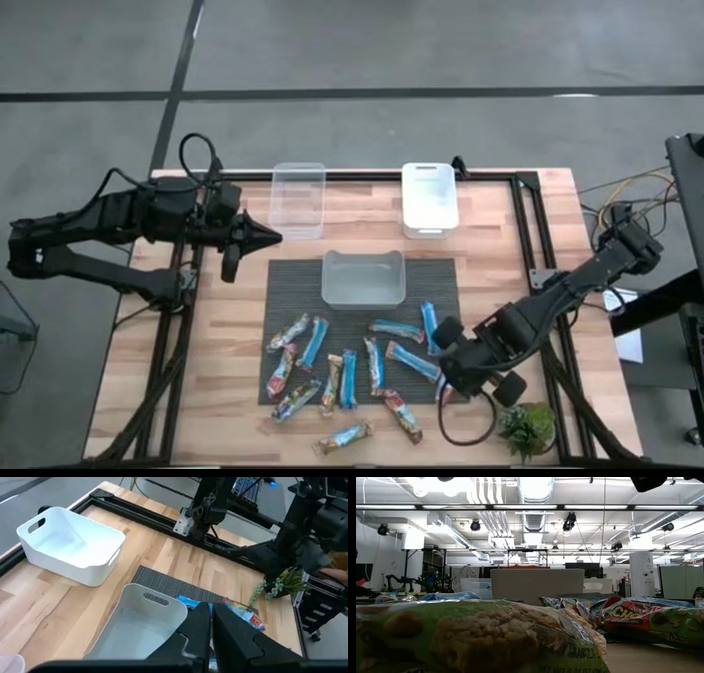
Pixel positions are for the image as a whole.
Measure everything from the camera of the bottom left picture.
The scene depth at the white tub near x=70, y=542 is 0.80 m.
The point at x=300, y=552 has a depth from the camera of 0.42 m.
From where the picture was taken, the point at x=71, y=601 is about 0.62 m away.
Relative to the camera, the point at x=45, y=524 sits at a depth of 0.70 m.
The depth of the point at x=292, y=565 is 0.44 m.
Of the point at x=196, y=588 and the point at x=206, y=552, the lower depth value goes to the point at x=196, y=588.
